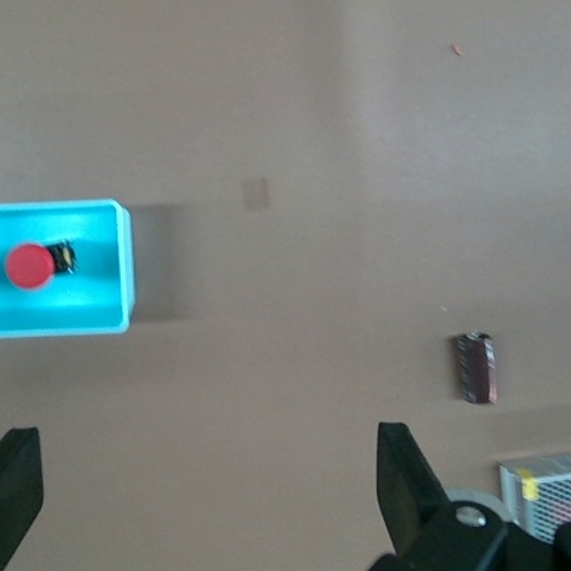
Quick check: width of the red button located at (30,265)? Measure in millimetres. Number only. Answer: 38
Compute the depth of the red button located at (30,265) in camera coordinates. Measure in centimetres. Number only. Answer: 45.6
